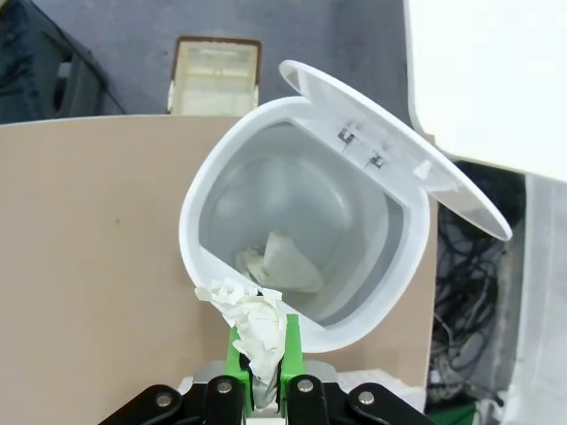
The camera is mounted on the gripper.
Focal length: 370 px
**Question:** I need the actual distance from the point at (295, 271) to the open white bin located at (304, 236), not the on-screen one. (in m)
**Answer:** 0.036

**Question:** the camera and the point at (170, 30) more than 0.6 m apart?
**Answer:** Yes.

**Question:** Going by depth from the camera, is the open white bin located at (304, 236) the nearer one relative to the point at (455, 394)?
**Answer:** Yes.

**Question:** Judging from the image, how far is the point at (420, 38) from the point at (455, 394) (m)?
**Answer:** 1.398

